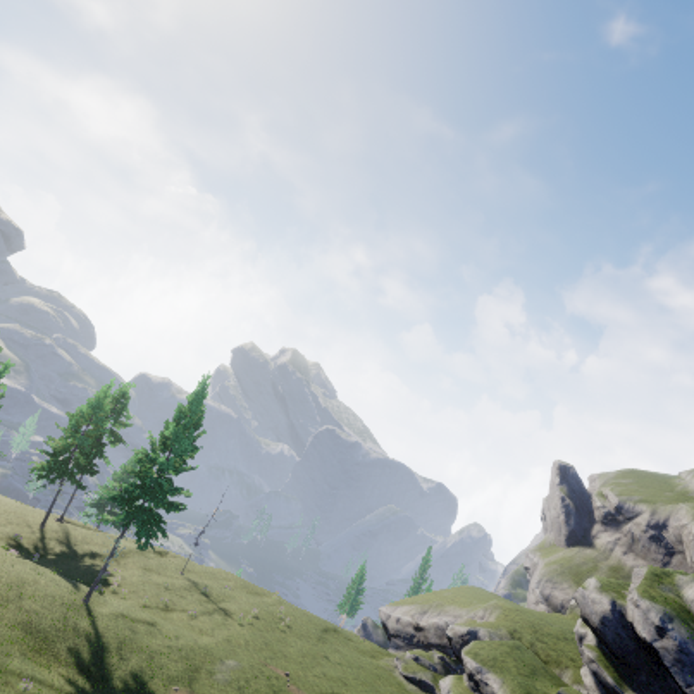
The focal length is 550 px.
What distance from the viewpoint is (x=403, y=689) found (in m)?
40.5

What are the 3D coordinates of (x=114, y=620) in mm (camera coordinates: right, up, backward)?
(-13590, -16600, -34287)

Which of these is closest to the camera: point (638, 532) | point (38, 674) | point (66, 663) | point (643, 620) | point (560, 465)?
point (38, 674)

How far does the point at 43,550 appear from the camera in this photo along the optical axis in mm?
45455

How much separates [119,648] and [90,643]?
5.50ft

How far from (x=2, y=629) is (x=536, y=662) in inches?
1282

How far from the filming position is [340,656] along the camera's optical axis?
4271 cm

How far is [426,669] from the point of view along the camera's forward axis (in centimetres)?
4382

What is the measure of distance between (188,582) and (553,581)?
130 feet

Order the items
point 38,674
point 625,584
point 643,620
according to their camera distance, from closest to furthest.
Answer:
point 38,674, point 643,620, point 625,584

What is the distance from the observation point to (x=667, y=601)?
3200 cm

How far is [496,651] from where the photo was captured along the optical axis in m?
36.9

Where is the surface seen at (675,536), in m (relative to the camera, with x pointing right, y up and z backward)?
(36.74, -21.30, -56.56)

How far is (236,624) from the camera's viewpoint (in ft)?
140

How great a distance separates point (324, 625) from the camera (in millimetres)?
49090

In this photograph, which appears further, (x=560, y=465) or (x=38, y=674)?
(x=560, y=465)

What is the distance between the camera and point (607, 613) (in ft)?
113

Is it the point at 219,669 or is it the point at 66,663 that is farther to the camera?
the point at 219,669

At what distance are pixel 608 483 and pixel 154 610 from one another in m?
59.5

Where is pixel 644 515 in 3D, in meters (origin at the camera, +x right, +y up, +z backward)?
(35.69, -20.36, -61.10)

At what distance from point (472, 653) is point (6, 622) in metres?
28.0

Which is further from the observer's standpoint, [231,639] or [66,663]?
[231,639]

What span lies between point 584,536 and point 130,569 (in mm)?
52764
